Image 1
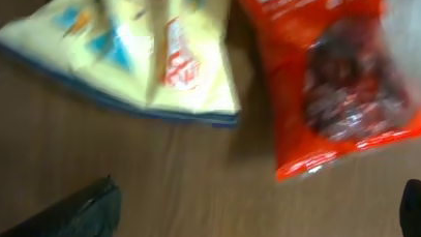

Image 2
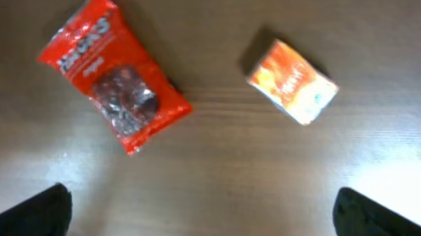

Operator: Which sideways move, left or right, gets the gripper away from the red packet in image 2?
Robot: right
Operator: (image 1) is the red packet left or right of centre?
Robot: right
